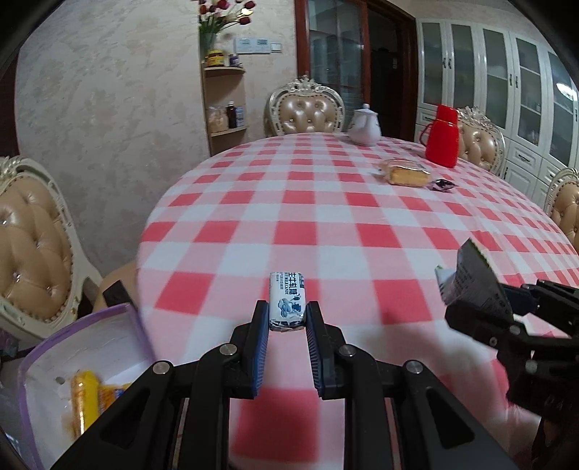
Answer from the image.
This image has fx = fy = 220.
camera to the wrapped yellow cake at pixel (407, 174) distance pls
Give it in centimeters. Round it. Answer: 41 centimeters
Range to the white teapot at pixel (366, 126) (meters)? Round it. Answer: 0.67 meters
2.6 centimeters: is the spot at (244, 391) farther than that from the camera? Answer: Yes
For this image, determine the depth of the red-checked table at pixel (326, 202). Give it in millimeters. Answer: 362 millimeters
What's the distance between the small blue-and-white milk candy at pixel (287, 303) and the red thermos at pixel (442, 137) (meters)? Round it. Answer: 0.83 meters
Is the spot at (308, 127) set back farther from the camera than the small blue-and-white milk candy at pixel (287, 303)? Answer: Yes
